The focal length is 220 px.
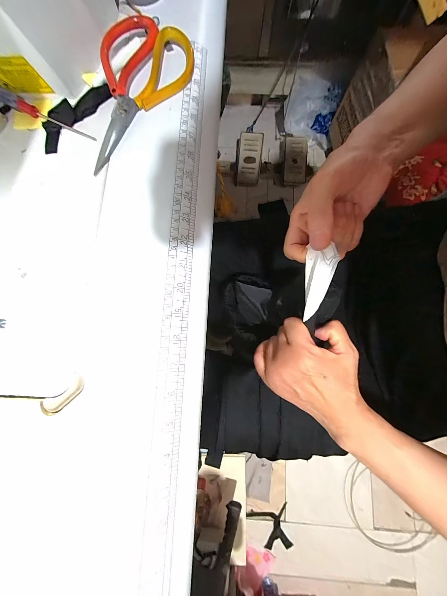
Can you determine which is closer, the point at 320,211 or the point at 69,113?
the point at 320,211

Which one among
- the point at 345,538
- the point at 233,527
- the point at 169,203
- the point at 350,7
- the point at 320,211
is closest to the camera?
the point at 320,211

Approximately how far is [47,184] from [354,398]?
410 millimetres

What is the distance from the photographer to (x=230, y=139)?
3.788ft

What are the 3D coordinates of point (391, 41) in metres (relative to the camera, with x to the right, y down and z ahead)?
(0.593, -0.903, 0.761)

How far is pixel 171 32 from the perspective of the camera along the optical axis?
0.252 meters

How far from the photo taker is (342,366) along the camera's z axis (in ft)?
0.784

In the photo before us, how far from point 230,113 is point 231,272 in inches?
47.03

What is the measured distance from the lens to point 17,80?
23.0 cm

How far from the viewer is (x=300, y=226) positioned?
0.774 feet

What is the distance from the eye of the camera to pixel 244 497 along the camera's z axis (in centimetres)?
68.3

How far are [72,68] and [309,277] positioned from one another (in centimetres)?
34.6

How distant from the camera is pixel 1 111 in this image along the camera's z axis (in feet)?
0.808

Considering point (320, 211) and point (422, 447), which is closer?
point (320, 211)

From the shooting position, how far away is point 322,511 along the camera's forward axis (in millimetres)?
795

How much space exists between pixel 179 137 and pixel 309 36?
3.460 feet

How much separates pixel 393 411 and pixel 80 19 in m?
0.633

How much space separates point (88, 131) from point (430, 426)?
0.607m

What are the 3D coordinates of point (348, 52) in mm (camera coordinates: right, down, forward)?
(578, -1138, 1000)

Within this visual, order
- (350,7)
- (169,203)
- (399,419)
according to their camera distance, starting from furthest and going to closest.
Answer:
(350,7)
(399,419)
(169,203)

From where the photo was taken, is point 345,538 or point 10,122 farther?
point 345,538

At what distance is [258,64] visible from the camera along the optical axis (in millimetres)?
913

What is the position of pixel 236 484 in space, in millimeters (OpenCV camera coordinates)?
(43, 604, 698)
